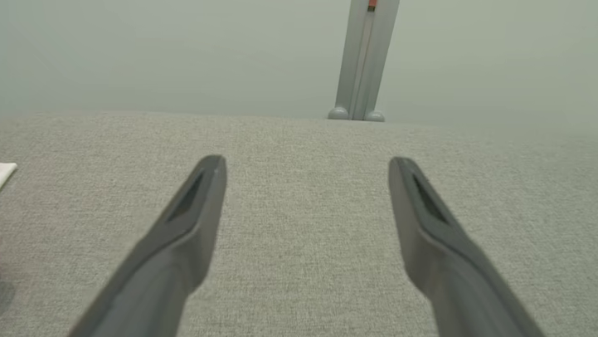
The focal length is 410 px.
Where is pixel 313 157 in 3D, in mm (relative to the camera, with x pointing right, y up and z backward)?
(14, 11, -374)

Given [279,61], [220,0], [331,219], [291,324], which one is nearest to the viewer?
[291,324]

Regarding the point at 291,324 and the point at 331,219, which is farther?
the point at 331,219

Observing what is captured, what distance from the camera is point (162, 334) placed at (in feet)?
0.234

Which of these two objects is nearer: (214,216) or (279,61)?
(214,216)

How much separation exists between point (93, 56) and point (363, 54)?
47.0 cm

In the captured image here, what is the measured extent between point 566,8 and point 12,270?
86.5 cm

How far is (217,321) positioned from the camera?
226mm

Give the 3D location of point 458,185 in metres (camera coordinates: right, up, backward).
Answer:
(0.139, -0.014, -0.355)

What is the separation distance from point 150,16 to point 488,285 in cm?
69.2

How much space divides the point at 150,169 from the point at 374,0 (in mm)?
510

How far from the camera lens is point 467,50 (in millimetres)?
725

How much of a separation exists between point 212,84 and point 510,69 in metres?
0.557

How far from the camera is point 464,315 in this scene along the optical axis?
0.068m

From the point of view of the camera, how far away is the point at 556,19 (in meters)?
0.707

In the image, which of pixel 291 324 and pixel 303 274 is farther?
pixel 303 274

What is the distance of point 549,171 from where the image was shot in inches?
15.64

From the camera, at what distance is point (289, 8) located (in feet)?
2.180

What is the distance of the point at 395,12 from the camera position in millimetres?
676

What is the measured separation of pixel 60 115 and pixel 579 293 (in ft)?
1.559

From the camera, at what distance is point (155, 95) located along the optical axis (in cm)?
72.2

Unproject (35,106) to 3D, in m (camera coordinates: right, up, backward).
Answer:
(-0.473, 0.111, -0.707)

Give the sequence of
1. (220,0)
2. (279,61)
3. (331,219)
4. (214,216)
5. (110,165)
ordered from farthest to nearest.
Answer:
1. (279,61)
2. (220,0)
3. (110,165)
4. (331,219)
5. (214,216)
